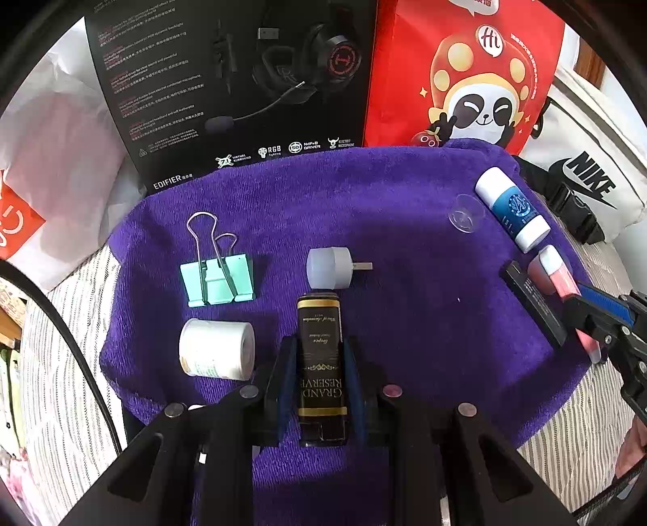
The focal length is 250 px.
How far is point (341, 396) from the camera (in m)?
0.106
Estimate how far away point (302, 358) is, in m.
0.115
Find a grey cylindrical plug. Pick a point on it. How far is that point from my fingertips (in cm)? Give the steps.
Where the fingertips would meet: at (318, 345), depth ≈ 13.1 cm
Grey cylindrical plug: at (328, 268), depth ≈ 12.8 cm
Forward = object depth - fingertip depth = 12.8 - 13.1 = -0.3 cm
Right of the fingertips ≈ 0.5 cm
Down from the fingertips ≈ -4.1 cm
Straight-line distance = √(forward² + right² + down²) = √((-0.3)² + 0.5² + (-4.1)²) = 4.1 cm
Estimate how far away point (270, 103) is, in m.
0.153
